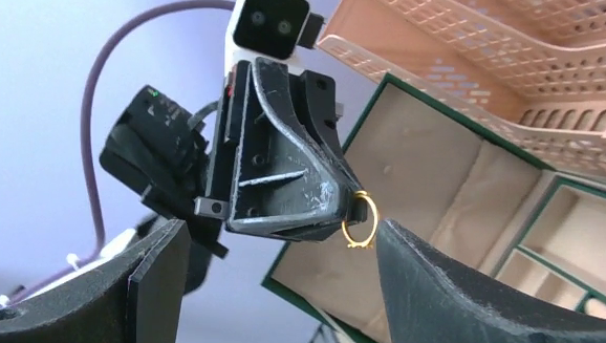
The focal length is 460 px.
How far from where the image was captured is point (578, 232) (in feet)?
1.189

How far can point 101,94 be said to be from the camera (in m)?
0.698

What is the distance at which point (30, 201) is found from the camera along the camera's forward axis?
0.701m

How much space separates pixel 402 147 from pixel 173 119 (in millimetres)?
208

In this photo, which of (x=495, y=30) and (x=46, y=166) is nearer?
(x=495, y=30)

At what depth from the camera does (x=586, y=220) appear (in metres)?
0.361

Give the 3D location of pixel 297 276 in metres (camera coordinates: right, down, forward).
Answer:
(-0.006, 0.099, 0.430)

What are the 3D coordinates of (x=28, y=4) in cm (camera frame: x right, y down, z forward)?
(-41.2, -25.0, 66.8)

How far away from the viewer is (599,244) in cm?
34.2

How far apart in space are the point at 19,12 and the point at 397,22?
555 mm

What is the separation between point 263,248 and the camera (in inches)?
30.16

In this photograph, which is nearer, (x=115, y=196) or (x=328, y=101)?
(x=328, y=101)

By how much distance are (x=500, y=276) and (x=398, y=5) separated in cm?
30.4

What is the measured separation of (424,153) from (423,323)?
0.334 meters

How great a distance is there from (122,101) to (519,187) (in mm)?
572

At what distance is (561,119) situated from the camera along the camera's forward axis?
1.682 ft

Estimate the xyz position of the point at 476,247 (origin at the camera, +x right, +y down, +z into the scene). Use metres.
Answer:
(0.157, 0.069, 0.417)

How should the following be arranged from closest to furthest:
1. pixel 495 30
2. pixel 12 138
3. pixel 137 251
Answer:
pixel 137 251 < pixel 495 30 < pixel 12 138

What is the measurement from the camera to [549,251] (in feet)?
1.236

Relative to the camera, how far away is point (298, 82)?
27.2 cm

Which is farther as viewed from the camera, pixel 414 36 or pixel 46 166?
pixel 46 166

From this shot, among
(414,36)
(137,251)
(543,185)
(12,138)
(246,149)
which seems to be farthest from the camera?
(12,138)

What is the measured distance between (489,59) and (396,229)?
0.459m
